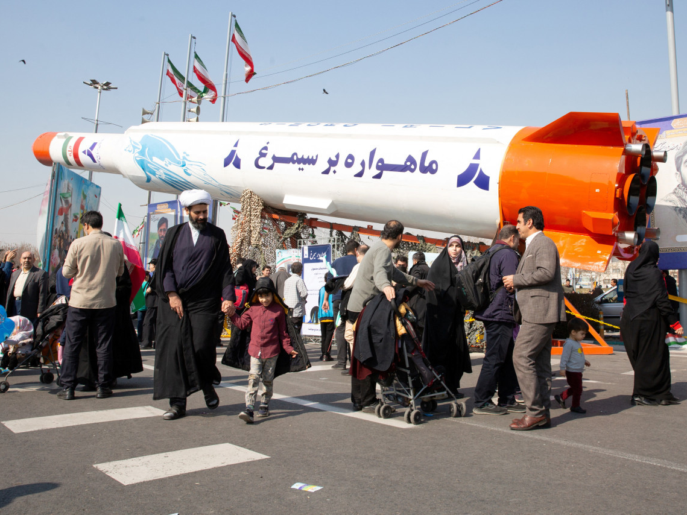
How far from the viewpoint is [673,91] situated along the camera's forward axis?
1089cm

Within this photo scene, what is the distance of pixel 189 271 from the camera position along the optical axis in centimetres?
473

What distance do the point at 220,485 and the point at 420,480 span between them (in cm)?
110

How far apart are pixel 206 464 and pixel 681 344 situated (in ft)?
32.5

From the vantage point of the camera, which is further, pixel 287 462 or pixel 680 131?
pixel 680 131

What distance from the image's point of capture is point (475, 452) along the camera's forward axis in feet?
12.1

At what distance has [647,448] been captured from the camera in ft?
12.5

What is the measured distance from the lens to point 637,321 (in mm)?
5493

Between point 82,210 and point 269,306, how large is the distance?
7155mm

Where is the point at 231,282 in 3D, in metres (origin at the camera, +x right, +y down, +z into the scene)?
(-0.99, 0.22, 4.83)

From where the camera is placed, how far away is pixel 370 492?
9.46ft

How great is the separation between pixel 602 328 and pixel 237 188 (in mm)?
8016

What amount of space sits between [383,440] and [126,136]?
414 inches

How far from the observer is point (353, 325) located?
5.01 m

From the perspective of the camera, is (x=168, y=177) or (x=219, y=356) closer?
(x=219, y=356)

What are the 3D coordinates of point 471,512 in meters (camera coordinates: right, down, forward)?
(0.61, 1.21, 2.63)

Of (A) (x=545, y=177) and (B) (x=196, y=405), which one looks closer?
(B) (x=196, y=405)

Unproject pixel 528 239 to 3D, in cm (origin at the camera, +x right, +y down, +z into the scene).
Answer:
(152, -15, 458)

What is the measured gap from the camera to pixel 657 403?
5.26m

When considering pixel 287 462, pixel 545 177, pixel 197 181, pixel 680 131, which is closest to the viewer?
pixel 287 462

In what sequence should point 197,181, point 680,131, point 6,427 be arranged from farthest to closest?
point 197,181 > point 680,131 > point 6,427

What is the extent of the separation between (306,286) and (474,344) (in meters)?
3.41

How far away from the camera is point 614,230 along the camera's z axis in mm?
7624
